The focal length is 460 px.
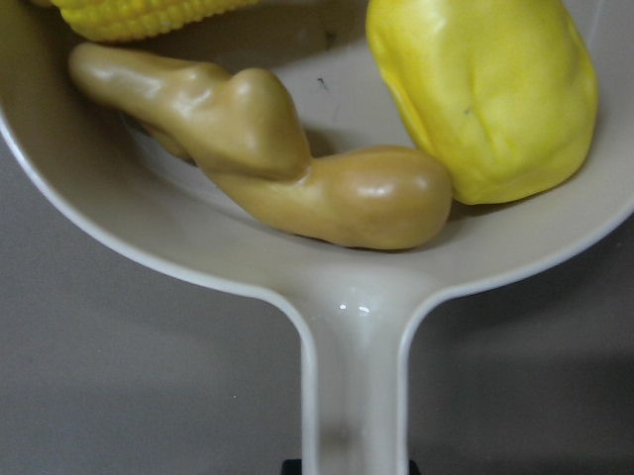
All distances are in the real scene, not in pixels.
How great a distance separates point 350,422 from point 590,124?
116 mm

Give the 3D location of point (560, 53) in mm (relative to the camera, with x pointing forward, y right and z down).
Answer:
(133, 70, -54)

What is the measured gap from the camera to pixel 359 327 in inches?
5.30

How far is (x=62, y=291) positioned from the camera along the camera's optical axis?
0.19m

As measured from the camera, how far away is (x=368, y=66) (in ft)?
0.59

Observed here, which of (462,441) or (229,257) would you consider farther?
(462,441)

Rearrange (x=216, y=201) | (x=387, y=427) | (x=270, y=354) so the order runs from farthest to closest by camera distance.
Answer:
1. (x=270, y=354)
2. (x=216, y=201)
3. (x=387, y=427)

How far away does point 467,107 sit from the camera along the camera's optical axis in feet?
0.45

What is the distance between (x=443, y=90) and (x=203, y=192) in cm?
9.1

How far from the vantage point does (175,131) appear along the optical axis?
0.14m

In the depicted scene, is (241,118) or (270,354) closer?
(241,118)

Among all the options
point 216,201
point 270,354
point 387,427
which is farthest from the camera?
point 270,354

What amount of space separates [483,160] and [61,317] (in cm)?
17.1

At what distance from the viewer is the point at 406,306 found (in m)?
0.13

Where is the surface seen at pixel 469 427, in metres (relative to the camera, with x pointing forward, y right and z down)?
(0.205, 0.068, 0.084)

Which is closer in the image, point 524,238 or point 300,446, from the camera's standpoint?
point 524,238

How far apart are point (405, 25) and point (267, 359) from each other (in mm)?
137

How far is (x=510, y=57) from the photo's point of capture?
13.2cm

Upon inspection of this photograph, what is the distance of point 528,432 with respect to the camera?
20.8 centimetres

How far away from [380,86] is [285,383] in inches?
5.08

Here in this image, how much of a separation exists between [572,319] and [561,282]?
0.02 m

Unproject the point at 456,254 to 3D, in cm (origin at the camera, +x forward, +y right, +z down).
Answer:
(14.5, 4.4, 0.5)

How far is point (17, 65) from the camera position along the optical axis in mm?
135
